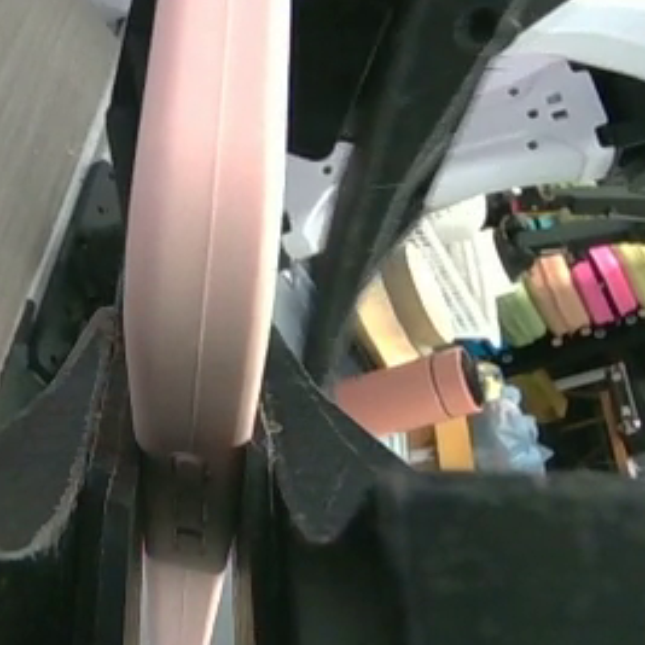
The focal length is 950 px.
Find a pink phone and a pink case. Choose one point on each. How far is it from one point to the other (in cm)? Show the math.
Pink phone: at (206, 206), depth ≈ 7.6 cm
Pink case: at (619, 286), depth ≈ 436.1 cm
Difference in the image plane ≈ 194.8 cm
Depth difference = 436.1 − 7.6 = 428.5 cm
Total distance = √(difference in the image plane² + depth difference²) = √(194.8² + 428.5²) = 470.7 cm
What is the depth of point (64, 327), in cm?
58.7
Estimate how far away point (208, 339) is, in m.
0.079
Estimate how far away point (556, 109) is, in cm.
52.9
